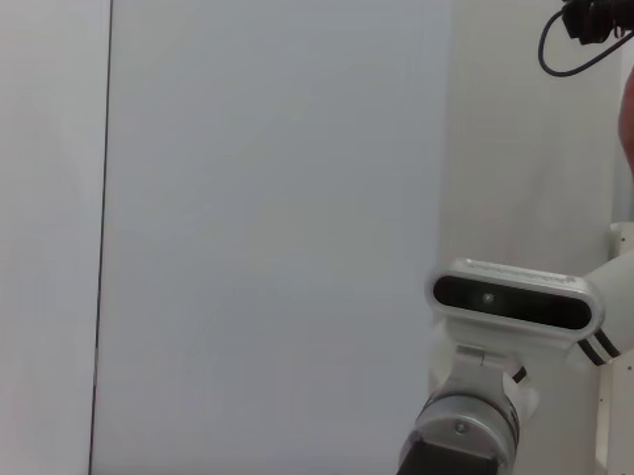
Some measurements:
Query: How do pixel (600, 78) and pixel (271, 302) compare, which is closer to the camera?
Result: pixel (271, 302)
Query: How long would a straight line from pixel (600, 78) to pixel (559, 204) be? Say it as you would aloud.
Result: two hundred sixty-four millimetres
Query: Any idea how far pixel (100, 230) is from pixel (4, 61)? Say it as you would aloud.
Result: two hundred thirty-seven millimetres
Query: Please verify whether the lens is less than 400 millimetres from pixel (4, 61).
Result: no
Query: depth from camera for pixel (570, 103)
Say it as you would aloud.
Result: one thousand six hundred thirty millimetres
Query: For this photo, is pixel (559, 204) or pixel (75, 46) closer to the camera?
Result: pixel (75, 46)
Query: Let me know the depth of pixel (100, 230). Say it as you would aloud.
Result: eight hundred ninety millimetres
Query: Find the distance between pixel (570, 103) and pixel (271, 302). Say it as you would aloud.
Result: nine hundred ninety-six millimetres
